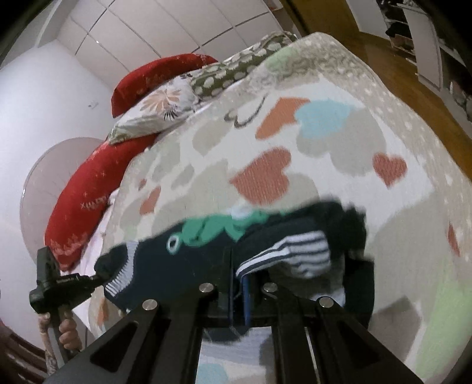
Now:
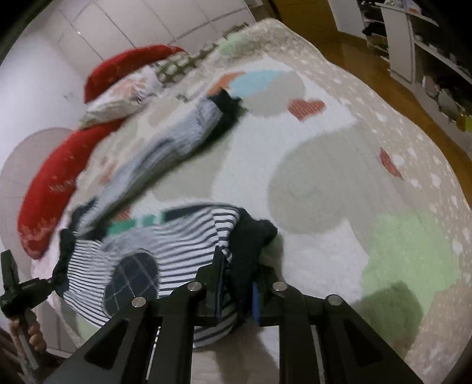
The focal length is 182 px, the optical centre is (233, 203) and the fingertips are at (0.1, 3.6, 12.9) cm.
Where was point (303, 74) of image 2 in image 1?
[375, 112]
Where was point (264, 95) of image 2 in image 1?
[342, 138]
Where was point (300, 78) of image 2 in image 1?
[375, 120]
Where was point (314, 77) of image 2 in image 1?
[386, 118]
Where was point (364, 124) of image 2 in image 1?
[439, 192]
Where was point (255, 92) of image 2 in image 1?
[330, 131]
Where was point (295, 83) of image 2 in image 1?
[372, 128]
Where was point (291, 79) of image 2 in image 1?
[366, 120]
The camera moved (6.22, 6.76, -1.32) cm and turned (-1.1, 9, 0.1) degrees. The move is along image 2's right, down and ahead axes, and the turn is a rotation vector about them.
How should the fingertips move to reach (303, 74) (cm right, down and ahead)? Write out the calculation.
Same point in image 1: (375, 112)
Lens distortion: too large to triangulate
Depth by eye ≈ 21.0 cm
Right of the camera ≈ 10.8 cm
Down from the camera ≈ -19.7 cm
Offset = (right, down, depth) − fingertips = (10.8, -19.7, 21.0) − (0.1, 3.6, 12.9) = (10.7, -23.3, 8.1) cm
Between the fingers? no
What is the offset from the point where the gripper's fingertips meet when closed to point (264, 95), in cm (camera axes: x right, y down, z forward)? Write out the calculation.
Same point in image 1: (342, 138)
Lens distortion: too large to triangulate
Depth by eye ≈ 21.9 cm
Right of the camera ≈ 4.4 cm
Down from the camera ≈ -15.1 cm
Offset = (right, down, depth) − fingertips = (4.4, -15.1, 21.9) − (0.1, 3.6, 12.9) = (4.3, -18.7, 9.0) cm
Between the fingers? no
